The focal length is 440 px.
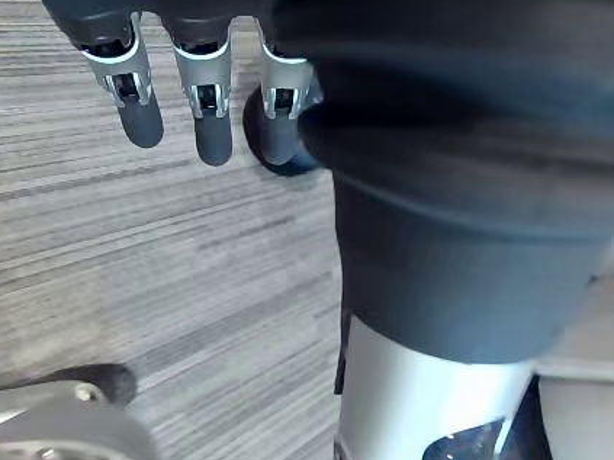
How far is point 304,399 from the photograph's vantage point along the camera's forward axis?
69.7cm

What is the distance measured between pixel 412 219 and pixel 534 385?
1226mm

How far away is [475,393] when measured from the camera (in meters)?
0.071

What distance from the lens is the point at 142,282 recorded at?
560mm

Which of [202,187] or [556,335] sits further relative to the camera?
[202,187]

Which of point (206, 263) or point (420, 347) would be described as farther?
point (206, 263)

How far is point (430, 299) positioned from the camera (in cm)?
6.5

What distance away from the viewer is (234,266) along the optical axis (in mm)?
643

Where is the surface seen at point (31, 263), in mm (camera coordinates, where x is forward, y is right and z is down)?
(487, -310, 37)

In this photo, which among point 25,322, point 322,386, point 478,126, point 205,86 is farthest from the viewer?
point 322,386

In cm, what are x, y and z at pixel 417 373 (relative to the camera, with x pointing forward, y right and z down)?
(7.3, 1.8, 2.3)

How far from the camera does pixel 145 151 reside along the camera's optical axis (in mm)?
576

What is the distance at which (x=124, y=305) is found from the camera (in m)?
0.544

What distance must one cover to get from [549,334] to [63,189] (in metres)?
0.555

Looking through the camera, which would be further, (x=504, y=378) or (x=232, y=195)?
(x=232, y=195)

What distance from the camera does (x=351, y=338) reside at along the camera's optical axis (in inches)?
3.18

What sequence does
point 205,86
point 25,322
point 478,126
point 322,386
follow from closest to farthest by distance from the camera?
point 478,126 < point 205,86 < point 25,322 < point 322,386

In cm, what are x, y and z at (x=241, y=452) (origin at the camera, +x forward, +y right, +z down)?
(62.4, -9.3, 31.1)

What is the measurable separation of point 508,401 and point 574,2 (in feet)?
0.197

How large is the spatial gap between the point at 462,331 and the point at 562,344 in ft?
3.325

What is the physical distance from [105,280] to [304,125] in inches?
20.86

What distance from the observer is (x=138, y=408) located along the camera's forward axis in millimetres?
545

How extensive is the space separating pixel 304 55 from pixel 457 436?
0.066 m
